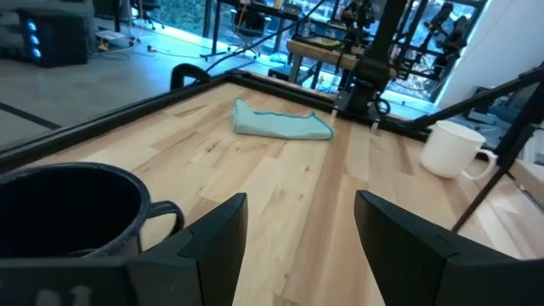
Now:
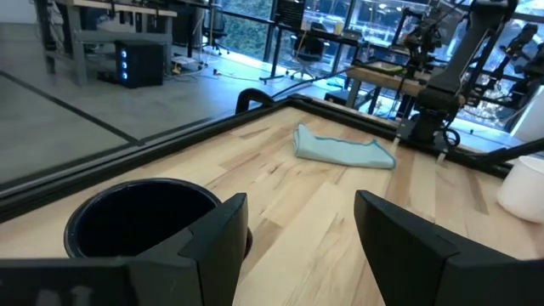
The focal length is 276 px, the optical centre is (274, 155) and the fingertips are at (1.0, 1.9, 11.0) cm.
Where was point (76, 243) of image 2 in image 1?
out of view
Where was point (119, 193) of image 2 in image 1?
[16, 181]
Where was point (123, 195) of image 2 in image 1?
[22, 185]
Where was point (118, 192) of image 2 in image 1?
[15, 181]
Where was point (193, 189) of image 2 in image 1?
[115, 174]
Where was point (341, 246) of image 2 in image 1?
[280, 219]
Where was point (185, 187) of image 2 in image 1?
[105, 171]
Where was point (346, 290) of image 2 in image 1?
[285, 260]
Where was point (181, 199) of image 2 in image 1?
[99, 185]
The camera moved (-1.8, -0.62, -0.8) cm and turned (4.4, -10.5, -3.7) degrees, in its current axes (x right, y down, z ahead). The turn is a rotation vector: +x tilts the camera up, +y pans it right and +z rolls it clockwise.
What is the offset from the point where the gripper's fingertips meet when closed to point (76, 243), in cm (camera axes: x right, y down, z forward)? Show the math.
In image 1: out of view, so can't triangulate
Estimated depth ≈ 16.5 cm
Right of the camera ≈ -12.0 cm
Down from the camera ≈ 5.3 cm
From the fingertips = (right, down, depth) - fingertips = (-12.0, 5.3, 16.5) - (1.0, 1.9, 11.0) = (-13.0, 3.4, 5.5) cm
Between the fingers? no
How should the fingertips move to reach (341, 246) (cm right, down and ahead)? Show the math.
In image 1: (280, 219)
Lens distortion: small
Without the rotation = (280, 219) rotated by (-4.4, 10.5, 3.7) degrees = (327, 245)
Shift in x = 327 - 341 = -14 px
Pixels from centre = 327 - 274 = 53 px
Depth = (focal length × move right - pixels from centre × move ahead) / shift = (276 × (-1.8) - 53 × (-0.8)) / (-14) = (-496.8 - (-42.4)) / (-14) = -454.4 / (-14) = 32.5 cm
Right of the camera = (x - centre x) × depth / focal length = (341 - 274) × 32.5 / 276 = 7.9 cm
Down from the camera = (y - centre y) × depth / focal length = (246 - 155) × 32.5 / 276 = 10.7 cm
From the fingertips = (right, down, depth) - fingertips = (7.9, 10.7, 32.5) - (1.0, 1.9, 11.0) = (6.9, 8.8, 21.5) cm
Between the fingers? no
